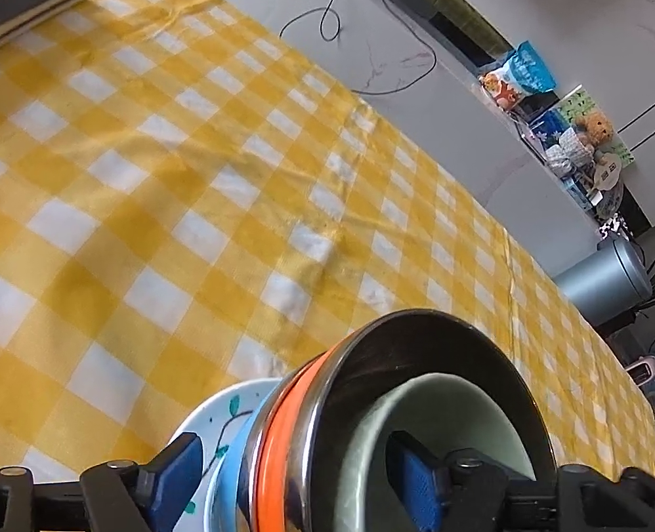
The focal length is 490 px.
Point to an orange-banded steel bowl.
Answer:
(279, 466)

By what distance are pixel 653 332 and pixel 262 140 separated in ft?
8.524

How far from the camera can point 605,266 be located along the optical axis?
1559mm

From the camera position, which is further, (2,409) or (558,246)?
(558,246)

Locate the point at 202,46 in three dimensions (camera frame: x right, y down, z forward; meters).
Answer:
(-0.108, -0.200, 0.400)

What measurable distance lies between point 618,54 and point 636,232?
0.817m

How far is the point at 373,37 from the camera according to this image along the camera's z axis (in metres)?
1.407

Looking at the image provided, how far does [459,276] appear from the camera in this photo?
1.498 ft

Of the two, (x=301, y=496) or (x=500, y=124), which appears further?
(x=500, y=124)

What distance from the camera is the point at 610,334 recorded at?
1.920 metres

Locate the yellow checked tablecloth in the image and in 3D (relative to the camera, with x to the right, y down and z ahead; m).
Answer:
[42, 229], at (-0.139, -0.021, 0.211)

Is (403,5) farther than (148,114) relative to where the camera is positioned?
Yes

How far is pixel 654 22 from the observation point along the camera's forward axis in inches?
51.77

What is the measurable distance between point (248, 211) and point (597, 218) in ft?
6.066

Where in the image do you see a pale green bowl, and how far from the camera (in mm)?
[449,412], 156 mm

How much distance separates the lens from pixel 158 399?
0.677 ft

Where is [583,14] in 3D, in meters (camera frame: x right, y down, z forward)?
(0.903, -0.911, 1.392)

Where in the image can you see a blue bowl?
(225, 498)

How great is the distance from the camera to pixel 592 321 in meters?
1.639

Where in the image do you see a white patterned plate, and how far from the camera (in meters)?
(220, 420), 0.199 meters

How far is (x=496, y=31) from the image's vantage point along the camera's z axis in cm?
153.6

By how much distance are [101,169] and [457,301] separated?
0.311 m
